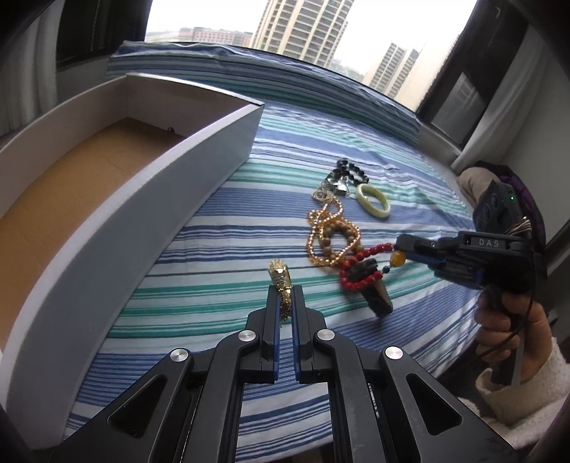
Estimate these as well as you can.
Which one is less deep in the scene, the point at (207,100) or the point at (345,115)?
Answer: point at (207,100)
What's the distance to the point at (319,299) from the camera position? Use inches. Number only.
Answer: 9.2
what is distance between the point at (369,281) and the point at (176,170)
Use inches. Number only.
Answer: 8.8
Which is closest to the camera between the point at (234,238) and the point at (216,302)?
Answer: point at (216,302)
